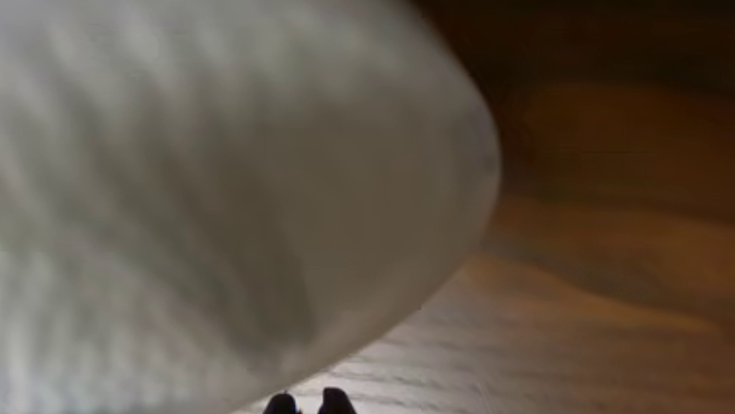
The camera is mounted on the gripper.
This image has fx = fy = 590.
how far between the surface at <81, 79> and the surface at <360, 88>
Roughly is fine.
Answer:
~6 centimeters.
Where along the depth axis is the surface at <611, 276>, counting from the camera? Roughly is fine.
Answer:
~13 centimeters.
Estimate the distance that separates the surface at <106, 2> and the surface at <349, 121>. Roughly is fine.
Answer:
~6 centimeters.
distance from camera to the surface at <444, 119>? Roughly is fine.
Answer:
~13 centimeters.
Camera-to-surface at <81, 79> range? Roughly is fine.
Answer:
~13 centimeters.
Give me the depth of the surface at <637, 292>. Roughly is fine.
Answer:
~13 centimeters.
